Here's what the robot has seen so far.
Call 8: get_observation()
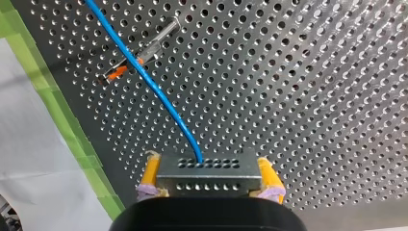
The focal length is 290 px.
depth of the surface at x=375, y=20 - 31.5 centimeters
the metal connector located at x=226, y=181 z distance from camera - 11.1 centimeters
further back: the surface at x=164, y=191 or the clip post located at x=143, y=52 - the clip post located at x=143, y=52
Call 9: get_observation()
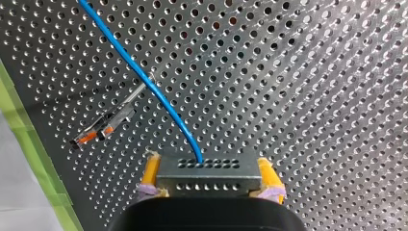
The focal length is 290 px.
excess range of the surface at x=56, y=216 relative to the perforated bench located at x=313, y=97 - 15.2 centimeters
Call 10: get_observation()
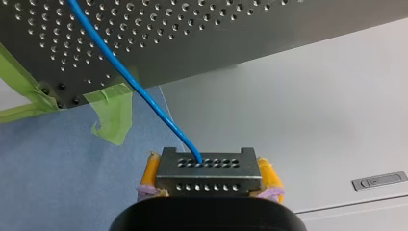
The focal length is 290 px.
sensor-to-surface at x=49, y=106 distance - 45.3 centimeters
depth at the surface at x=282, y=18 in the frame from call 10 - 35.1 centimeters
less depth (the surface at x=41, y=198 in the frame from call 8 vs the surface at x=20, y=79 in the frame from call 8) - the surface at x=20, y=79 in the frame from call 8
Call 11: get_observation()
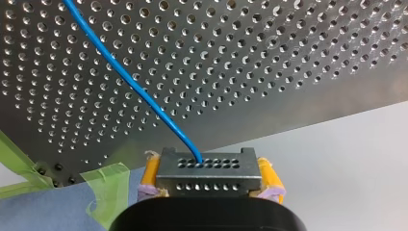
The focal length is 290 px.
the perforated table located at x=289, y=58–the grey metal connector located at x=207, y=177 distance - 23.4 centimeters
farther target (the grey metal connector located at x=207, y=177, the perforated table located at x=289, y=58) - the perforated table
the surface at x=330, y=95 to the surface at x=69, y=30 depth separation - 5.7 centimeters
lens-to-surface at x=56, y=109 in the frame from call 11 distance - 35.1 centimeters
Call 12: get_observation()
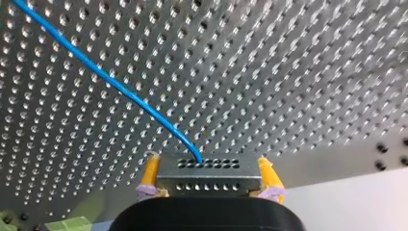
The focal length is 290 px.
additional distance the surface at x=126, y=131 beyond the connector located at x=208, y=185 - 21.8 centimeters
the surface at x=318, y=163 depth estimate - 36.6 centimeters
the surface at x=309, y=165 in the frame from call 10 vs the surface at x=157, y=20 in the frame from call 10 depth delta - 39.2 centimeters
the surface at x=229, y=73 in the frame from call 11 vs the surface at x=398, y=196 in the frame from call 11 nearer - the surface at x=229, y=73 in the frame from call 11
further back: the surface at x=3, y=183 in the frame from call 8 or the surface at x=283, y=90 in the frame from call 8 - the surface at x=3, y=183 in the frame from call 8
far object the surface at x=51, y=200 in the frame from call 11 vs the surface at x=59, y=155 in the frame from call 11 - the surface at x=51, y=200 in the frame from call 11
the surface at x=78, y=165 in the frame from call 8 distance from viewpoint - 50.3 centimeters
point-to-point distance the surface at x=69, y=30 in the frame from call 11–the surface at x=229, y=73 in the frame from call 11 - 16.9 centimeters
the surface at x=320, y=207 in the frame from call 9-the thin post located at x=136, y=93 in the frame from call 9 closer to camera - the thin post located at x=136, y=93 in the frame from call 9
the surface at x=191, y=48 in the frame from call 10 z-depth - 37.9 centimeters
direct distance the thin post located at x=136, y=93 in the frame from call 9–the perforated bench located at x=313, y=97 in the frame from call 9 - 21.3 centimeters
